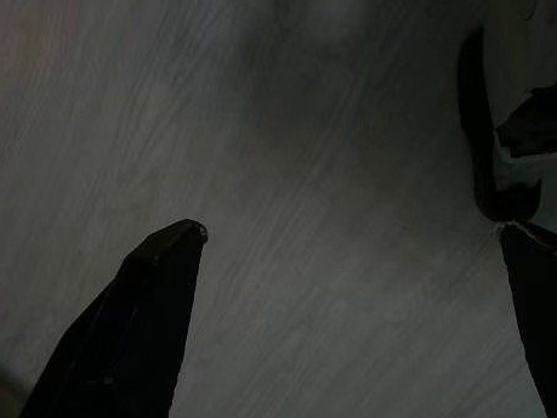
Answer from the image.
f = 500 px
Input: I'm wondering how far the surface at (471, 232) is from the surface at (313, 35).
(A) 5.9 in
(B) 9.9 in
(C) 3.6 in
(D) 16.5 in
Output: (B)
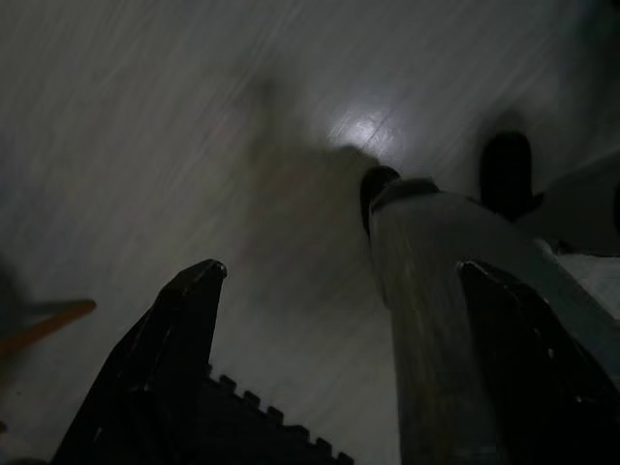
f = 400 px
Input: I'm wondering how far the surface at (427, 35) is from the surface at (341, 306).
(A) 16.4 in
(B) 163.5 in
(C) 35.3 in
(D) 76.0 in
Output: (A)
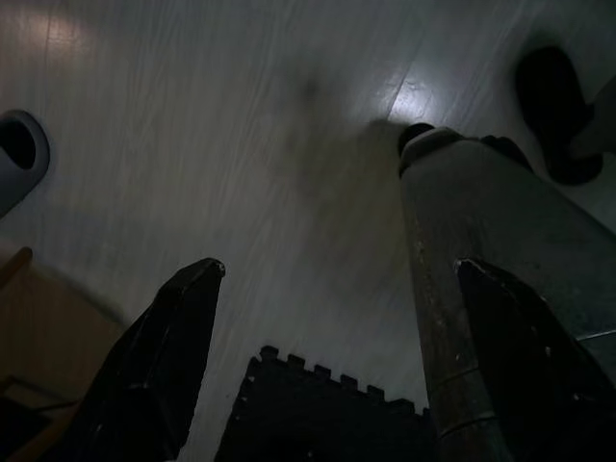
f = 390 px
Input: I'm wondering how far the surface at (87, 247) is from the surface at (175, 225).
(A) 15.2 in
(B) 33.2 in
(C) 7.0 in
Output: (C)
